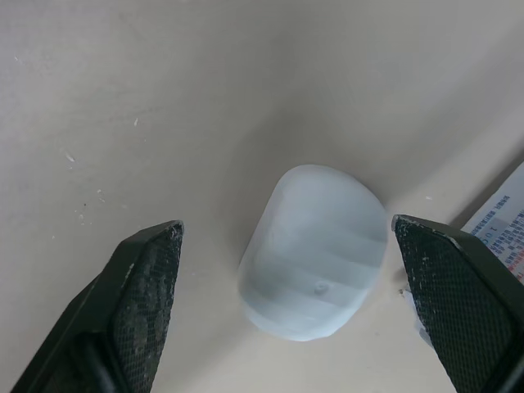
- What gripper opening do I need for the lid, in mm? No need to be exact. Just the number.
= 40
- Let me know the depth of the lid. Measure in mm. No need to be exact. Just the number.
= 92
